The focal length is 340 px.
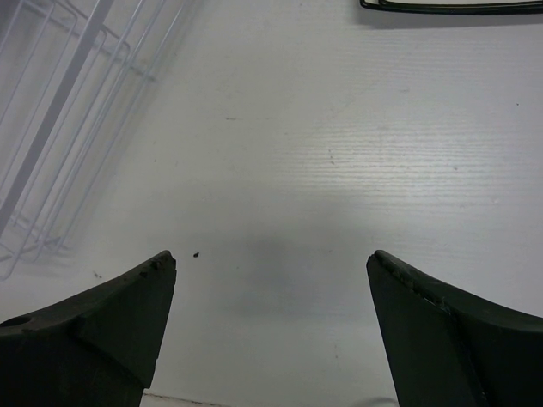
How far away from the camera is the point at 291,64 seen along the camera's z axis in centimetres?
29.2

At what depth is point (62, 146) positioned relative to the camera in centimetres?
33.6

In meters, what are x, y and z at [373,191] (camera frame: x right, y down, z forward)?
(0.086, -0.010, 0.284)

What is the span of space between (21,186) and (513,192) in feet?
1.498

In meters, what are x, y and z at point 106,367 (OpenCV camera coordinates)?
(-0.043, 0.043, 0.087)

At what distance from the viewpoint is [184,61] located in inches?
12.17

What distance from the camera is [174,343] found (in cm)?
32.3

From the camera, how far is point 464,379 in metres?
0.074

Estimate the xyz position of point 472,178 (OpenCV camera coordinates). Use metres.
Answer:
(0.162, -0.020, 0.270)

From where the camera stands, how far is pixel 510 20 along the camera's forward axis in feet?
0.850

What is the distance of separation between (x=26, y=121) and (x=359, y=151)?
33.0 cm

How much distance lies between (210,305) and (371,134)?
21.1cm

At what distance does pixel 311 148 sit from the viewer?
0.959ft

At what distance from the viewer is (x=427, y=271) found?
0.279 meters

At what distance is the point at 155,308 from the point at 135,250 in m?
0.223

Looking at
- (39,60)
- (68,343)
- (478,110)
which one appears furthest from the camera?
(39,60)

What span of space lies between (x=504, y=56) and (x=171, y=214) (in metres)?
0.310

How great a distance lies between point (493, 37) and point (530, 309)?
0.717 feet

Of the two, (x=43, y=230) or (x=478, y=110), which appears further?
(x=43, y=230)

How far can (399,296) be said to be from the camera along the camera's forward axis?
111mm

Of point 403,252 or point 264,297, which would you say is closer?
point 403,252

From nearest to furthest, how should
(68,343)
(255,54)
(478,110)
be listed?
(68,343)
(478,110)
(255,54)

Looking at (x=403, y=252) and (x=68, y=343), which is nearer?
(x=68, y=343)
